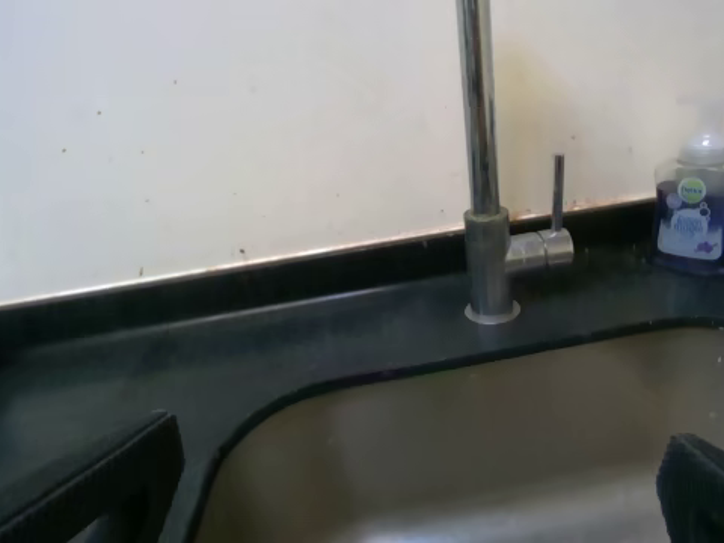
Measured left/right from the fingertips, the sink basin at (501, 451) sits 69 mm right.
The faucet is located 335 mm from the end effector's fingertips.
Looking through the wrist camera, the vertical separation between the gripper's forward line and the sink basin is 278 mm down.
